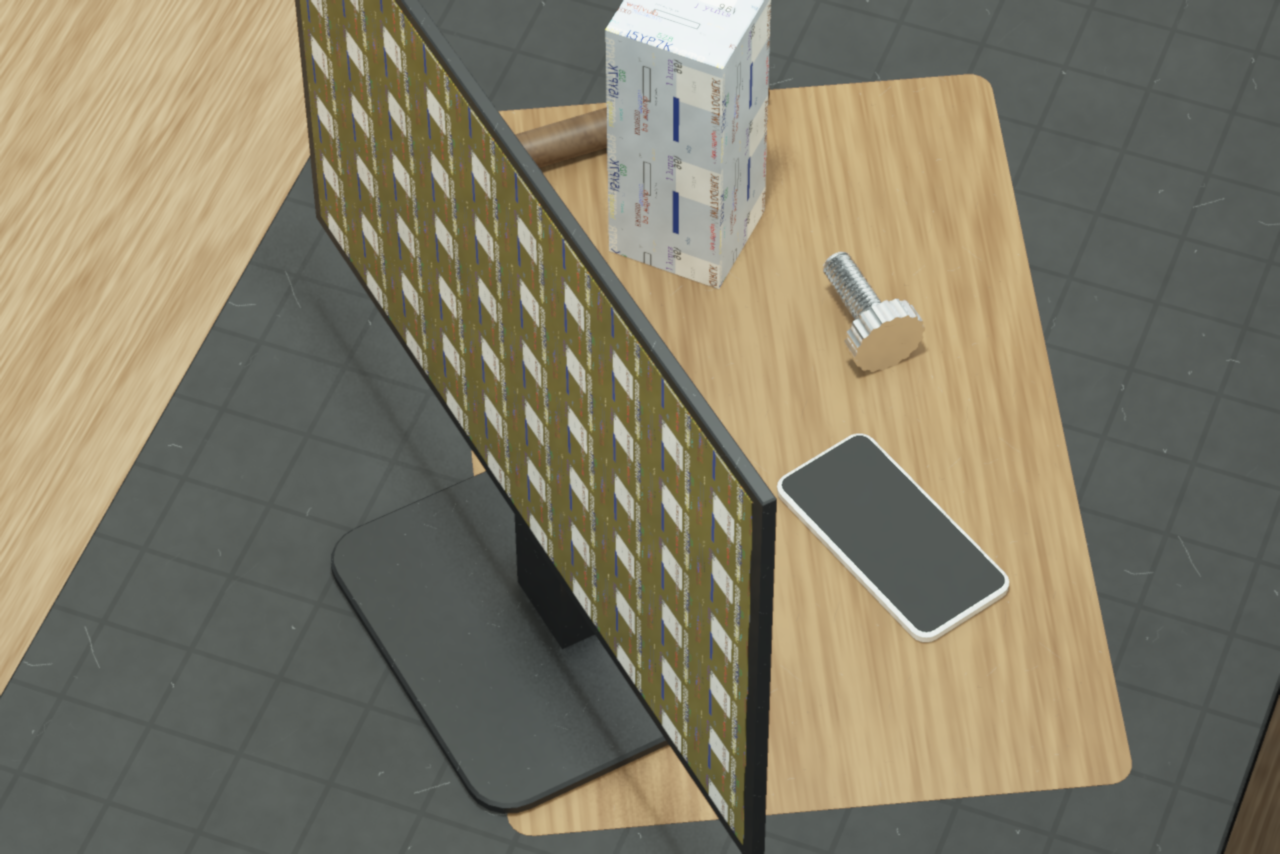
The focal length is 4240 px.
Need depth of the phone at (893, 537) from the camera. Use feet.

The camera is 8.2 feet from the phone at (893, 537).

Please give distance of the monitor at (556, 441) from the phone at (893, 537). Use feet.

About 1.0 feet apart.

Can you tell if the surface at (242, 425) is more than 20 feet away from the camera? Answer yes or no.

no

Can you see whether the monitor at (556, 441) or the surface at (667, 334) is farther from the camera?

It would be the surface at (667, 334).

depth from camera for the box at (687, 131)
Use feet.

Its depth is about 8.3 feet.

